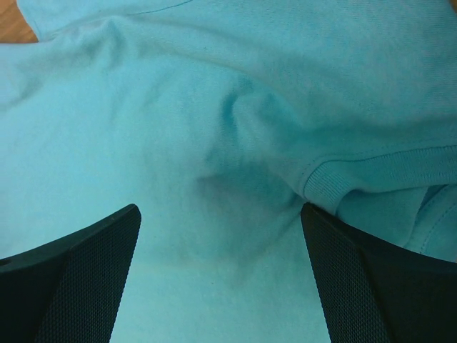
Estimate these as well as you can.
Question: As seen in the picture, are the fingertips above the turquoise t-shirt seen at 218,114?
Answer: no

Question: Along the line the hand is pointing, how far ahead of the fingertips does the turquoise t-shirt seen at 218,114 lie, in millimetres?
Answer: 43 millimeters

